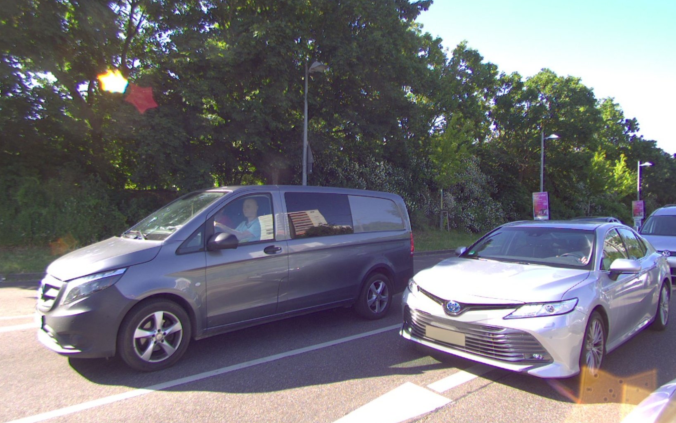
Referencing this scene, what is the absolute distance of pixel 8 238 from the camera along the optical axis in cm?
1066

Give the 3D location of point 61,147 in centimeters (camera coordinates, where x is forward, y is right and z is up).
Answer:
(1433, -1010, 223)

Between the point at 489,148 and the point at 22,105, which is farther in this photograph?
the point at 489,148

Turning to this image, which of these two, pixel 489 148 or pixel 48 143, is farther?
pixel 489 148

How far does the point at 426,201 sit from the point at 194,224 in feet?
71.0

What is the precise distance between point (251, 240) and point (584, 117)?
31.7m

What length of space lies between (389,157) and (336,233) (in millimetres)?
21548

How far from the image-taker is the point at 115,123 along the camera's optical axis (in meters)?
11.5

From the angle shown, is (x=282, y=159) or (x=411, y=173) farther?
(x=411, y=173)

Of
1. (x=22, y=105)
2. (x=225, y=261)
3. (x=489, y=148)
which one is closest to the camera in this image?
(x=225, y=261)

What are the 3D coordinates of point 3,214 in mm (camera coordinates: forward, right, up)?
(11050, -9521, -90)

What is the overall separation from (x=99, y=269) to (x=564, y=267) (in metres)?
4.53

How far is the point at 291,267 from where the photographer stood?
487 centimetres

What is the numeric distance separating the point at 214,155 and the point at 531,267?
11936mm

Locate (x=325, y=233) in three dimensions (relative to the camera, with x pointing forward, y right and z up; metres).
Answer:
(5.20, -0.16, -0.27)

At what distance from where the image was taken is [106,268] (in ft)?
11.9

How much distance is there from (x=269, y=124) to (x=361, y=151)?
9817 mm

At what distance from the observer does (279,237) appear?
4.86 m

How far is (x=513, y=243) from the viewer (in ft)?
20.5

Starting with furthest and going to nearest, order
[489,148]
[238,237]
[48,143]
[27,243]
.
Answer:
[489,148]
[48,143]
[27,243]
[238,237]

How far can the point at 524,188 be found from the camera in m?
30.5

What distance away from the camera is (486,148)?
101 ft

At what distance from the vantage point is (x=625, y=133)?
50402mm
